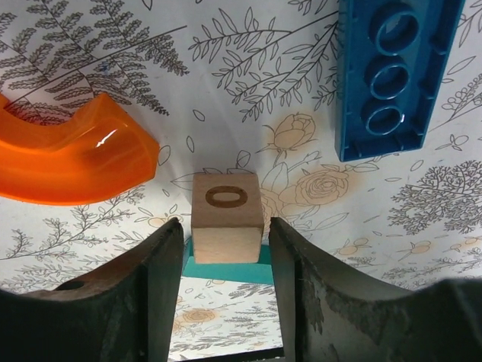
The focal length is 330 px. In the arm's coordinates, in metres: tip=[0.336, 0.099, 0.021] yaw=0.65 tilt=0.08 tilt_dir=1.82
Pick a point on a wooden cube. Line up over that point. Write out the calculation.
Wooden cube: pixel (228, 222)
Where the gripper would land: (225, 223)
Error right in the image ≈ 0.001 m
Error up in the image ≈ 0.011 m
Image right, in the arm's axes = (cos(yaw), sin(yaw)) = (cos(0.65), sin(0.65)) = (0.796, 0.605)
Image up, in the arm's axes = (-sin(yaw), cos(yaw)) = (-0.605, 0.796)
Move = error right × image right + error up × image up = 0.001 × (0.796, 0.605) + 0.011 × (-0.605, 0.796) = (-0.006, 0.009) m
Target = tip + move = (0.336, 0.099) + (-0.006, 0.009) = (0.330, 0.108) m
Length of the move = √((-0.006)² + 0.009²) = 0.011 m
Already lined up (within 0.02 m)? 0.011 < 0.02, so yes
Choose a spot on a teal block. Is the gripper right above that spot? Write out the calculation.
Teal block: pixel (247, 272)
Where the gripper would land: (225, 223)
Error right in the image ≈ 0.012 m
Error up in the image ≈ -0.060 m
Image right, in the arm's axes = (cos(yaw), sin(yaw)) = (cos(0.65), sin(0.65)) = (0.796, 0.605)
Image up, in the arm's axes = (-sin(yaw), cos(yaw)) = (-0.605, 0.796)
Move = error right × image right + error up × image up = 0.012 × (0.796, 0.605) + (-0.060) × (-0.605, 0.796) = (0.046, -0.041) m
Target = tip + move = (0.336, 0.099) + (0.046, -0.041) = (0.382, 0.058) m
Length of the move = √(0.046² + (-0.041)²) = 0.062 m
Lined up (within 0.02 m)? 0.062 ≥ 0.02, so no
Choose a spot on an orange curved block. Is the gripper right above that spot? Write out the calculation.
Orange curved block: pixel (68, 164)
Where the gripper would land: (225, 223)
Error right in the image ≈ -0.061 m
Error up in the image ≈ 0.034 m
Image right, in the arm's axes = (cos(yaw), sin(yaw)) = (cos(0.65), sin(0.65)) = (0.796, 0.605)
Image up, in the arm's axes = (-sin(yaw), cos(yaw)) = (-0.605, 0.796)
Move = error right × image right + error up × image up = -0.061 × (0.796, 0.605) + 0.034 × (-0.605, 0.796) = (-0.069, -0.010) m
Target = tip + move = (0.336, 0.099) + (-0.069, -0.010) = (0.267, 0.089) m
Length of the move = √((-0.069)² + (-0.010)²) = 0.070 m
Lined up (within 0.02 m)? 0.070 ≥ 0.02, so no
